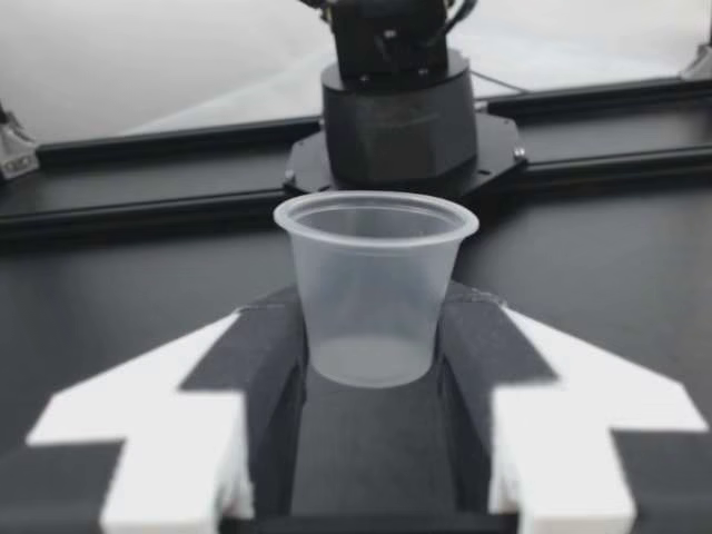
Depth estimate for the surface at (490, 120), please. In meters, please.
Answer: Roughly 0.632 m.
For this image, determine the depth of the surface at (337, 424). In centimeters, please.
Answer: Roughly 37.0 cm.
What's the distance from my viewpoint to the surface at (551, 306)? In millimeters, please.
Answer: Roughly 432 mm.
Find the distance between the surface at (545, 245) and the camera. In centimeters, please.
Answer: Roughly 49.4 cm.
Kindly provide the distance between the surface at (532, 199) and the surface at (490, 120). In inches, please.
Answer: Roughly 4.5 in.
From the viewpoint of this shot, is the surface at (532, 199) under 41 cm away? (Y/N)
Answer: N.
